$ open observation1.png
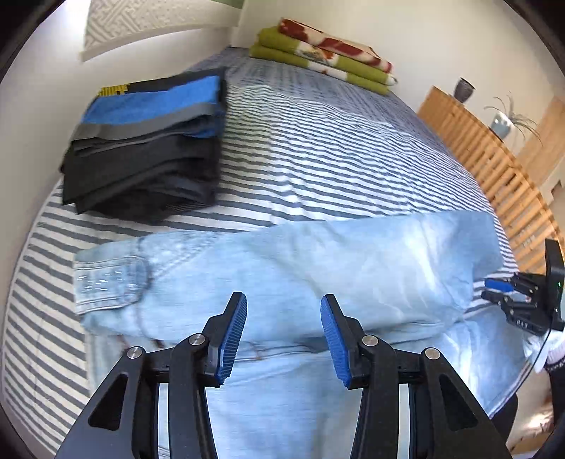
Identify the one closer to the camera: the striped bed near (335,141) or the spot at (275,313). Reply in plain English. Between the spot at (275,313) and the striped bed near (335,141), the nearer to the camera turns out to be the spot at (275,313).
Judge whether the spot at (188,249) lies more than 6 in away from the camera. yes
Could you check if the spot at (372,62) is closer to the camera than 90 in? yes
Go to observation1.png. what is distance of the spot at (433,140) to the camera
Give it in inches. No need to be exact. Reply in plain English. The distance between the camera and the spot at (433,140) comes out to 34 in.
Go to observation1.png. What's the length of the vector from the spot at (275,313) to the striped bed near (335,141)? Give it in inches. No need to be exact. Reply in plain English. The striped bed near (335,141) lies at a distance from the spot at (275,313) of about 17 in.
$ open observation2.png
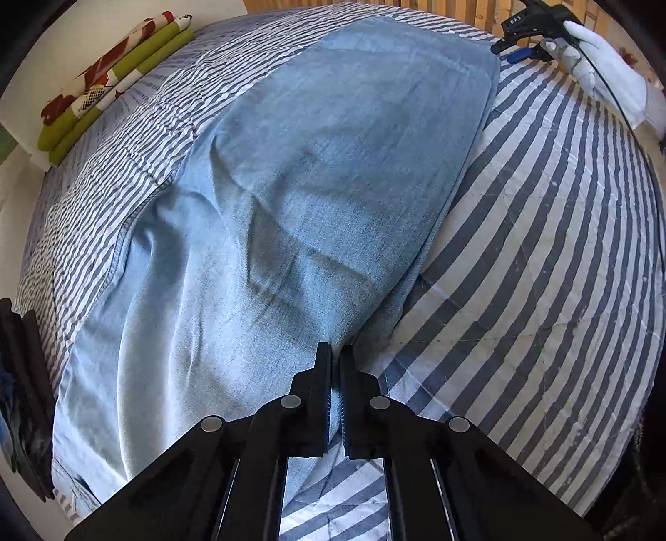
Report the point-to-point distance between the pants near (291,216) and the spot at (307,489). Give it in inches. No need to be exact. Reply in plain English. From the pants near (291,216) to the spot at (307,489) it is 7 in.
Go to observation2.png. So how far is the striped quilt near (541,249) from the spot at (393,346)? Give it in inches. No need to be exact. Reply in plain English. Measured point to point, the striped quilt near (541,249) and the spot at (393,346) are 5 in apart.
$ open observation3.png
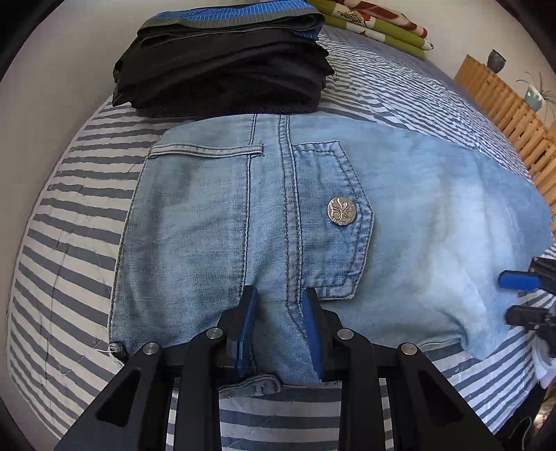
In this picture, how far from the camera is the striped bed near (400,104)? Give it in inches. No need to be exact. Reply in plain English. Relative to the camera, the striped bed near (400,104) sits at a depth of 11 in.
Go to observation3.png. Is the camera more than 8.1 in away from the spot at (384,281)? no
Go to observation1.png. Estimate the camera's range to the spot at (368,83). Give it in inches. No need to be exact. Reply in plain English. From the lens, the spot at (368,83) is about 42 in away.
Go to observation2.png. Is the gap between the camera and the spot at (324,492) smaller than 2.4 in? no
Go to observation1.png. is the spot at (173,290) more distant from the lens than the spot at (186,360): yes
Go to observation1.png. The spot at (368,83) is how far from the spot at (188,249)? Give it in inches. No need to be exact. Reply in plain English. The distance of the spot at (188,249) from the spot at (368,83) is about 59 in.
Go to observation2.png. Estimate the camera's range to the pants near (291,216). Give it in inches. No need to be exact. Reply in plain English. The distance between the lens and the pants near (291,216) is 7 in.
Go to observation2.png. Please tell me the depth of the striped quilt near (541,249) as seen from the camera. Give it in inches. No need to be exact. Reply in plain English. The striped quilt near (541,249) has a depth from the camera of 6 in.
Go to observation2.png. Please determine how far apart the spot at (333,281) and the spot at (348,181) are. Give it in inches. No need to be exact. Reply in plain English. The spot at (333,281) and the spot at (348,181) are 3 in apart.
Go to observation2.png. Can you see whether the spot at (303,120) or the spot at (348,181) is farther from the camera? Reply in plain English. Comparing the spot at (348,181) and the spot at (303,120), the more distant object is the spot at (303,120).
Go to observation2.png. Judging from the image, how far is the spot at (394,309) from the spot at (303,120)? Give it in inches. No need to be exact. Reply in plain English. The straight-line distance between the spot at (394,309) and the spot at (303,120) is 7 in.
